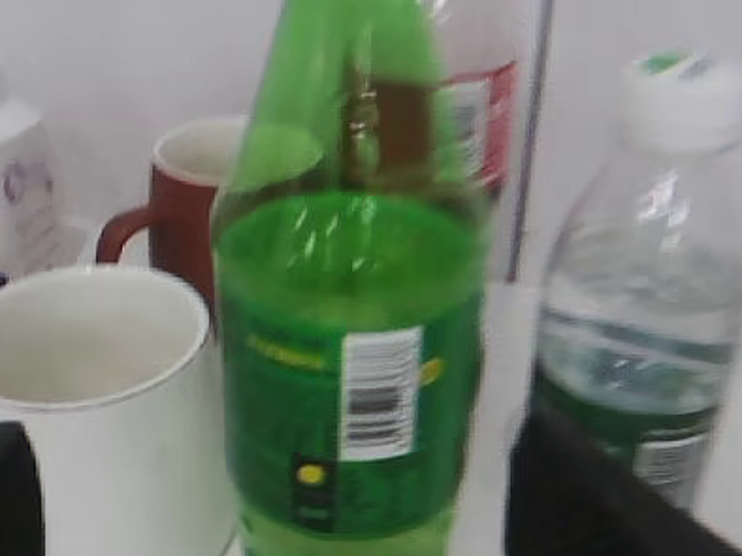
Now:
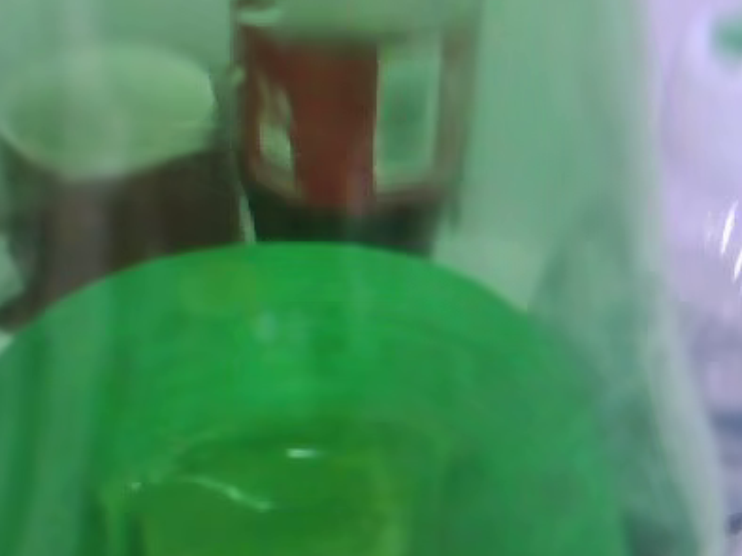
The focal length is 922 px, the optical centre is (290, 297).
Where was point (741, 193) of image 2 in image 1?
[667, 159]
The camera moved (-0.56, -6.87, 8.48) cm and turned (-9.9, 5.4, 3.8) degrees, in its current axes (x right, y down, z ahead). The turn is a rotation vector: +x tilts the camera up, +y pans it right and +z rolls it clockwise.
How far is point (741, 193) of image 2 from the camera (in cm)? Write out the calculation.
In image 1: (667, 159)
Lens distortion: small
With the camera's turn undone = (667, 159) rotated by (9.9, -5.4, -3.8) degrees = (568, -25)
Parallax in y = -25 − 193 = -218 px
Pixels from centre = -25 − 297 = -322 px
Depth = (focal length × move down − pixels from centre × move ahead) ÷ parallax = (922 × (-6.87) − (-322) × 8.48) ÷ (-218) = (-6334.14 − (-2730.56)) ÷ (-218) = -3603.58 ÷ (-218) = 16.5 cm
